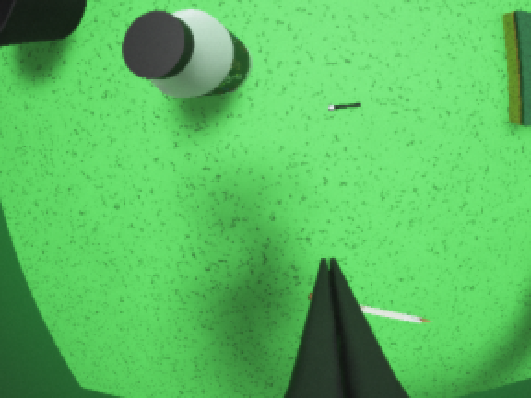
Left or right: which way must the jaws travel to line up with the bottle near [172, 48]?
A: left
B: right
Answer: A
Estimate how far the pencil near [389, 314] sits to the left or right of the gripper tips.
A: 8 cm right
B: 8 cm left
Answer: A
Tell me whether the cup near [34, 4] is left or right of the end effector.
A: left
B: right
Answer: A
You're trying to reach pixel [187, 192]. Move left or right?
A: right
B: left
Answer: B
